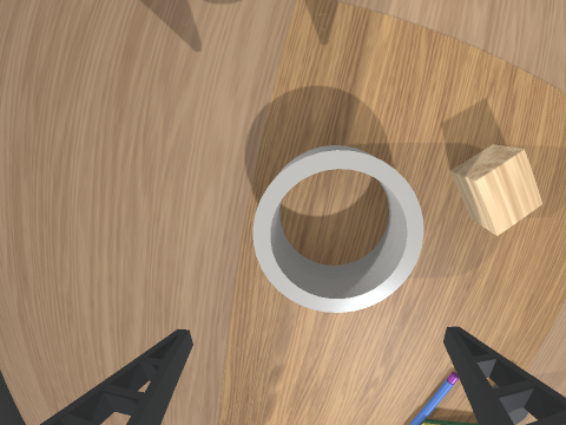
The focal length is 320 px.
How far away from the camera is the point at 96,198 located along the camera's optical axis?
0.774ft

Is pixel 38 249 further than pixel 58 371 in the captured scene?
No

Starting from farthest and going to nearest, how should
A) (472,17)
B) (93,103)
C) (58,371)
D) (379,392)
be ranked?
(58,371) → (379,392) → (93,103) → (472,17)

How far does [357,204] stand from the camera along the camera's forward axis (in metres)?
0.214

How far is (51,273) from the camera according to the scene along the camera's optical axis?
0.264 meters

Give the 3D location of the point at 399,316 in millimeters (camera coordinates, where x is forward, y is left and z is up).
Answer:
(234, -91, -84)

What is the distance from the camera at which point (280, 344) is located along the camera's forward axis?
0.251 m

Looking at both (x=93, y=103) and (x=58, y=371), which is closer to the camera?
(x=93, y=103)

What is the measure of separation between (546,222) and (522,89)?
4.40 inches

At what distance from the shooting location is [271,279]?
0.182 metres

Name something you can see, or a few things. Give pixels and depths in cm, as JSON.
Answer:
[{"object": "pen", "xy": [435, 399], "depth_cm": 24.7}, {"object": "cube", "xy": [498, 187], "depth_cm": 16.1}]

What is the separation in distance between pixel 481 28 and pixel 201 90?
20.6 centimetres

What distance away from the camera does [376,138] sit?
7.92 inches

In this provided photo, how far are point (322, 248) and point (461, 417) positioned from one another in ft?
0.861

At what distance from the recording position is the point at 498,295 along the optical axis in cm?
22.1

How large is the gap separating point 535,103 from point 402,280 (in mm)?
172

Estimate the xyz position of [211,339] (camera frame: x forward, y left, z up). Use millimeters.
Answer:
(259, 63, -109)

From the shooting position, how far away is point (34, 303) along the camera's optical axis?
280 millimetres
